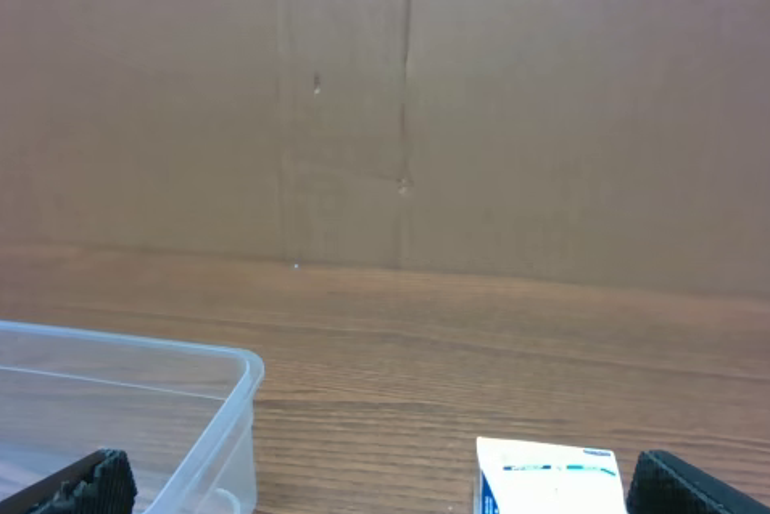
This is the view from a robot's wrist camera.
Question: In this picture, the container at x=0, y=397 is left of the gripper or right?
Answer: left

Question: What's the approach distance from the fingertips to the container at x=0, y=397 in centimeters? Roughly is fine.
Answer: roughly 22 centimetres

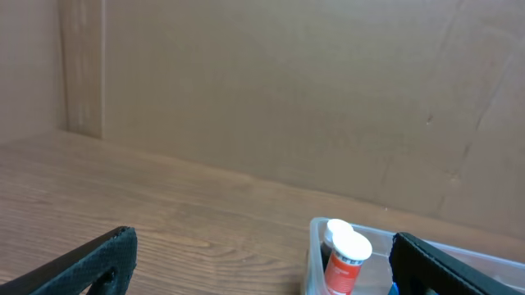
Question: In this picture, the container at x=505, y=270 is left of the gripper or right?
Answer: right

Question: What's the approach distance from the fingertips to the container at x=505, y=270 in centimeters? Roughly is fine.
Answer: roughly 16 centimetres

